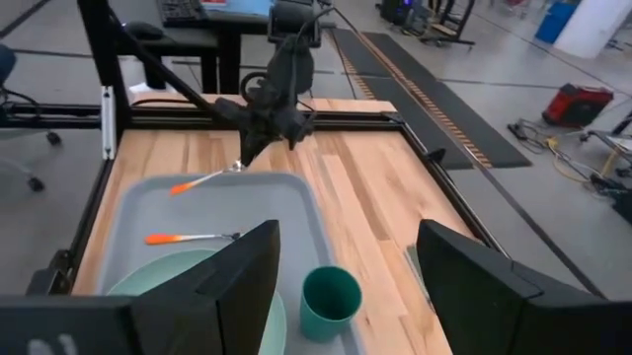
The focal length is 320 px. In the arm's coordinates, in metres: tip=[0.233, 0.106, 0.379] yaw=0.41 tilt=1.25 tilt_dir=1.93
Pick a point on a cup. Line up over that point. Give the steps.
Cup: at (332, 292)
Spot straight below the gripper: below the picture
Error right in the picture ≈ 0.060 m
Error up in the picture ≈ 0.178 m
Picture right, in the arm's axes = (cos(yaw), sin(yaw)) = (cos(0.41), sin(0.41)) = (0.917, 0.399)
Picture up, in the arm's axes = (-sin(yaw), cos(yaw)) = (-0.399, 0.917)
Move = error right · picture right + error up · picture up = 0.060 · (0.917, 0.399) + 0.178 · (-0.399, 0.917) = (-0.016, 0.187) m
New position = tip + move = (0.233, 0.106) + (-0.016, 0.187) = (0.217, 0.293) m
Length of the move = √((-0.016)² + 0.187²) = 0.188 m
Lined up already (within 0.02 m)? 0.188 ≥ 0.02, so no
